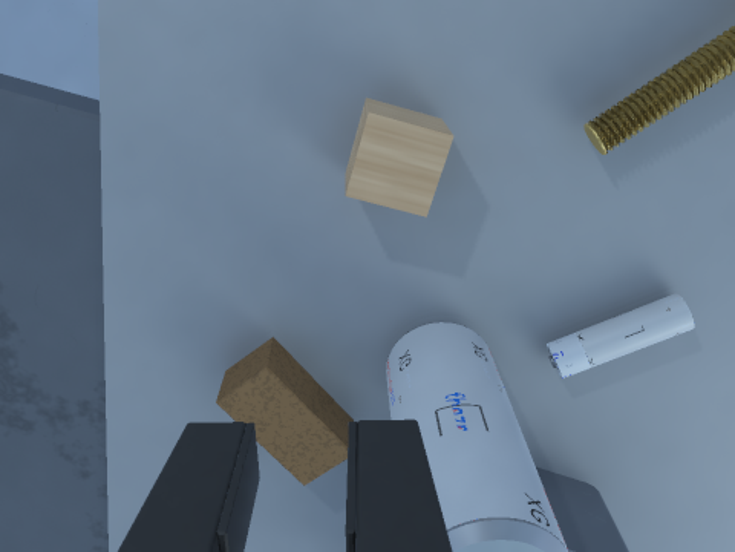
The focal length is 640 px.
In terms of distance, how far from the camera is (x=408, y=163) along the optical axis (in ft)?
0.814

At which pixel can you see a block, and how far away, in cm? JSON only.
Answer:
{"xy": [397, 157], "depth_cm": 24.7}

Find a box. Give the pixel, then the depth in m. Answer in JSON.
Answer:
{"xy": [287, 411], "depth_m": 0.300}

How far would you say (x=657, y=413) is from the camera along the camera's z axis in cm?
34.3

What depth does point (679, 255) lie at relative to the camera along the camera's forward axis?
1.000ft

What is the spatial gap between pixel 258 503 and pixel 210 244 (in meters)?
0.157

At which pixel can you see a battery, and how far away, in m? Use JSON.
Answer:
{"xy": [620, 335], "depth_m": 0.303}

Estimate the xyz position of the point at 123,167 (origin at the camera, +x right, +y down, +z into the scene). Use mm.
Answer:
(-107, -47, 279)

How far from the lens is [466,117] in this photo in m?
0.275

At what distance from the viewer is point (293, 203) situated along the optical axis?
288 mm

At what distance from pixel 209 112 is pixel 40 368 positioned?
160 millimetres

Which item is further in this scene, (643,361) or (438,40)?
(643,361)

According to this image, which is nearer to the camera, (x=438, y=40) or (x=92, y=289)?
(x=438, y=40)

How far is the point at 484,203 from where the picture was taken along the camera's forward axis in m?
0.291

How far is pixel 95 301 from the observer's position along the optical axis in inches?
12.08

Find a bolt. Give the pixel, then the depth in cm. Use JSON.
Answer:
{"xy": [714, 65], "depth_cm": 25.1}

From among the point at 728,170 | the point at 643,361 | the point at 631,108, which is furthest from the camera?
the point at 643,361

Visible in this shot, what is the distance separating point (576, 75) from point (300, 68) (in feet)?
0.376

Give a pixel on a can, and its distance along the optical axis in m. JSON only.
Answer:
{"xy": [470, 442], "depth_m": 0.230}

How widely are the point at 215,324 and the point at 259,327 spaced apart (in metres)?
0.022

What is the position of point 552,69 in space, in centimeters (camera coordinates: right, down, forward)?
(7.7, -8.6, 26.8)

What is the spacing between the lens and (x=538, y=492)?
217 mm
